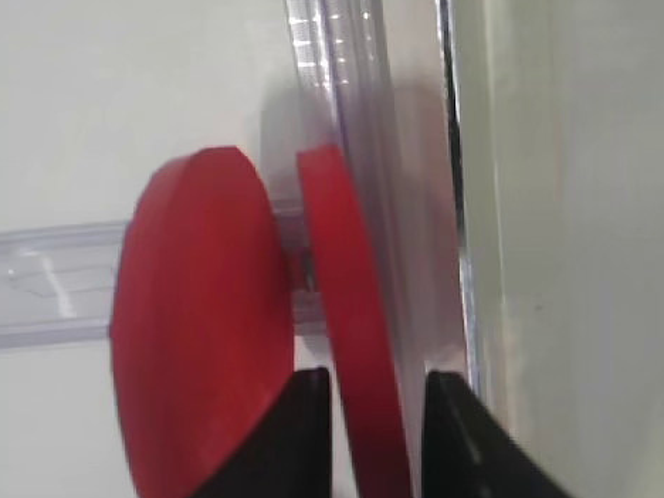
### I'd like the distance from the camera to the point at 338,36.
about 164 millimeters

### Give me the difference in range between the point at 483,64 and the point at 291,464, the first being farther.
about 76 millimeters

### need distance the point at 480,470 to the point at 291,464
about 23 millimeters

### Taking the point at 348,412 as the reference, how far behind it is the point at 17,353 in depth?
about 105 millimeters

